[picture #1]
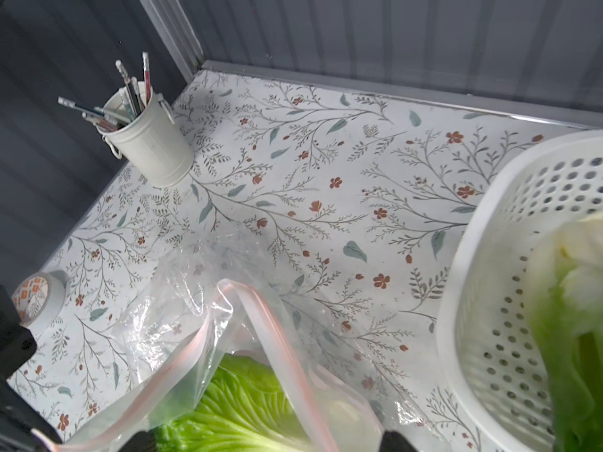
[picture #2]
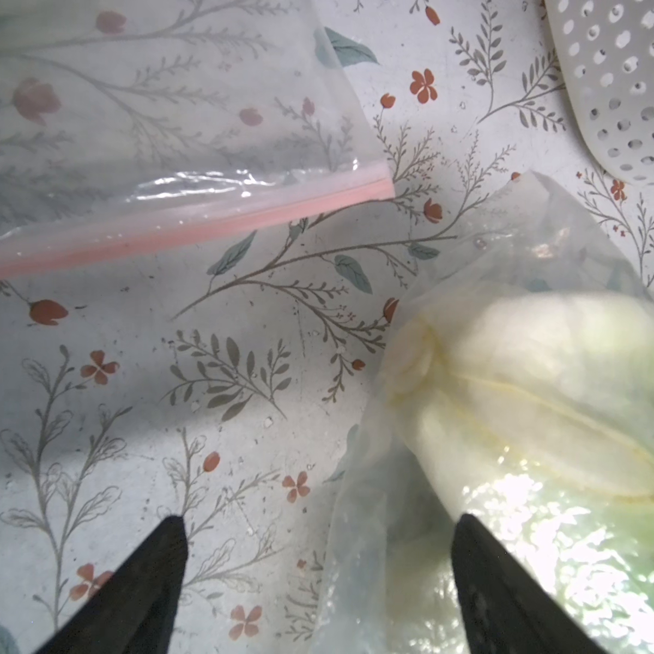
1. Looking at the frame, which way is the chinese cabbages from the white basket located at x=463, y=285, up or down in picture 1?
Down.
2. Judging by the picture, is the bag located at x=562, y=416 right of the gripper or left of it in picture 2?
Right.
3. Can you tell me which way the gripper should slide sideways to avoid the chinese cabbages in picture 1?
Right.
